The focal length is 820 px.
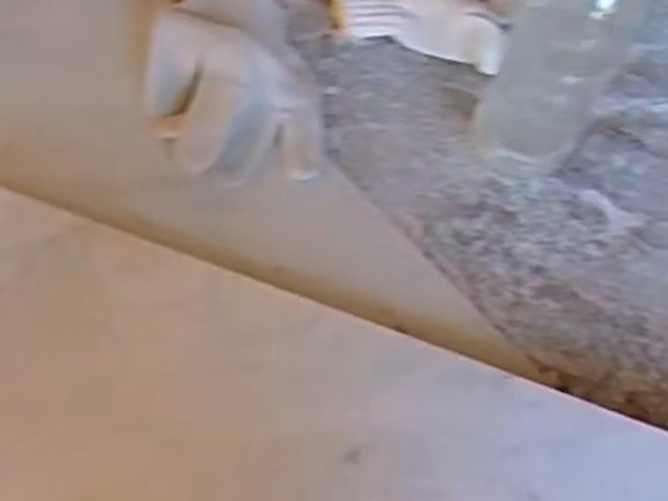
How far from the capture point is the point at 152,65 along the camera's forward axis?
549 millimetres

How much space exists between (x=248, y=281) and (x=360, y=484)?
0.450 ft

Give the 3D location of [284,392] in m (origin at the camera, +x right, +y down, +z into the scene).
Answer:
(-0.029, 0.083, 0.477)

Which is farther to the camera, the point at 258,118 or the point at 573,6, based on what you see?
the point at 258,118

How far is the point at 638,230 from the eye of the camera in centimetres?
57.3

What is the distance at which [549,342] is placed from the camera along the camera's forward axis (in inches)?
21.07

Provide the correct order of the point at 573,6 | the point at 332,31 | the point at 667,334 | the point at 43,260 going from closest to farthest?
the point at 573,6, the point at 43,260, the point at 667,334, the point at 332,31

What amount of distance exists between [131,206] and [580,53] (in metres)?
0.28

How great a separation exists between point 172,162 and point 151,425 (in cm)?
17.2

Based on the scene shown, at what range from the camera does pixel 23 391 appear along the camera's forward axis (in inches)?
18.51

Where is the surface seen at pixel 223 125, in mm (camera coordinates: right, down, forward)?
(-74, -83, 545)

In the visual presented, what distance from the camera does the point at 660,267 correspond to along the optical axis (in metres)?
0.57

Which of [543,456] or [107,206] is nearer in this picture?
[543,456]

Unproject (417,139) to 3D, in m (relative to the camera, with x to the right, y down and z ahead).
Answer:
(0.058, -0.077, 0.585)

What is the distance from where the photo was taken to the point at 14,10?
56.7 cm

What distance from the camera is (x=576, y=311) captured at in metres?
0.55

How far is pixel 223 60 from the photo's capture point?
0.56 metres

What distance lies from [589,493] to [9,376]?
13.35 inches

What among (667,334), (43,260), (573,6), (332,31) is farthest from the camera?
(332,31)

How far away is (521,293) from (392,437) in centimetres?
14.2

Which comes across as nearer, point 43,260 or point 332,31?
point 43,260

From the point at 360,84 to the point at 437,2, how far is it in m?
0.07

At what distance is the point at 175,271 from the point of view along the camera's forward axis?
501 mm
